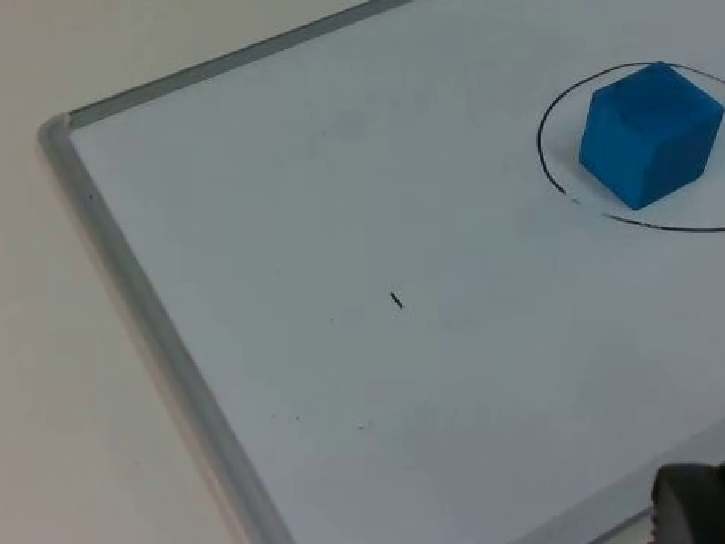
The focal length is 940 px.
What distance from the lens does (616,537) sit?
1.317 feet

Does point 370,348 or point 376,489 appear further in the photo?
point 370,348

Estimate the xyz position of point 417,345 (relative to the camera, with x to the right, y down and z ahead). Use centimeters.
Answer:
(2.8, 3.7, 46.9)

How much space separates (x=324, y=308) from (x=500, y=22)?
0.272m

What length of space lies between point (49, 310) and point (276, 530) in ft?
0.591

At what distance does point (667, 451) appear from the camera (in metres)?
0.425

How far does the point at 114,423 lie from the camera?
44.7cm

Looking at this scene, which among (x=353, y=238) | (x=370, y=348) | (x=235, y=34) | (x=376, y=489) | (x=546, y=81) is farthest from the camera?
(x=235, y=34)

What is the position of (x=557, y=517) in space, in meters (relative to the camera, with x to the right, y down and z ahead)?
(0.083, 0.105, 0.406)

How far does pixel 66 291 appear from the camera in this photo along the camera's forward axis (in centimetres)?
50.3

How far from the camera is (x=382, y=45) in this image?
634 millimetres

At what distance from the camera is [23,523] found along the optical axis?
415 millimetres

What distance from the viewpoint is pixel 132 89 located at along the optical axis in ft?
2.008

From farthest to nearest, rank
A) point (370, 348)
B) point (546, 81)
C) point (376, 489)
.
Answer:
point (546, 81), point (370, 348), point (376, 489)

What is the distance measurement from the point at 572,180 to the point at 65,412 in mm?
302

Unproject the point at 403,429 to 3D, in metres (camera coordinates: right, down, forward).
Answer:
(0.019, 0.074, 0.438)

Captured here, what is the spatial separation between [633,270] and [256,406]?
208 millimetres

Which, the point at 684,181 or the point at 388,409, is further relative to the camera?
the point at 684,181

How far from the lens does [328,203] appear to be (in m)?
0.537

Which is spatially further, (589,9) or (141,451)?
(589,9)

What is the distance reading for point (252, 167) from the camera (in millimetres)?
560

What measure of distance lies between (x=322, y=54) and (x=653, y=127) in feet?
0.783

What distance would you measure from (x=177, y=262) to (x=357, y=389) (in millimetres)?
131
